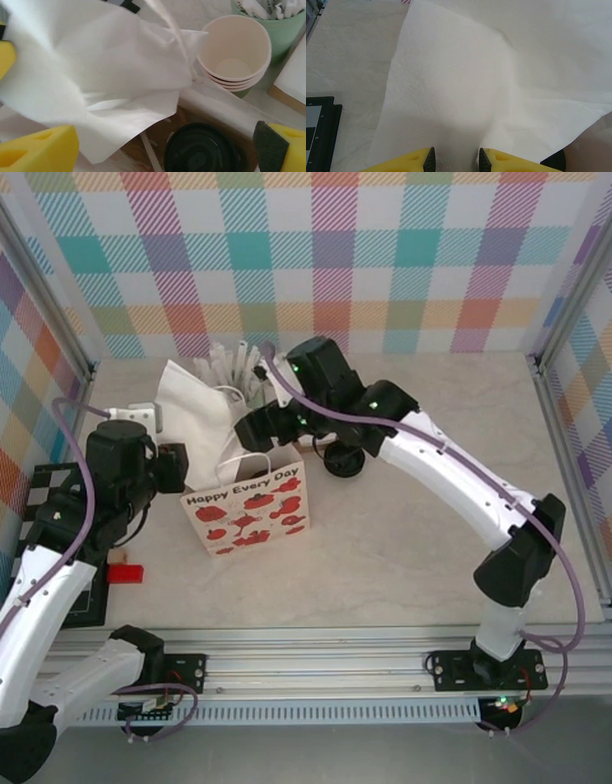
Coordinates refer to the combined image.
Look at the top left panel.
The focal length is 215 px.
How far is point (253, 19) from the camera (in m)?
0.264
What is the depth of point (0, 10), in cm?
49.2
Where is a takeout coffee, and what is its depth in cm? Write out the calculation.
Pixel: (201, 158)
Endpoints: (164, 153), (238, 153)
Size in pixels = 238 - 164 = 74 px
Actual size ≈ 8.6 cm
Distance from the camera = focal length × actual size / size in pixels = 215 × 8.6 / 74 = 25.0 cm
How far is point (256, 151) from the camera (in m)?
0.092
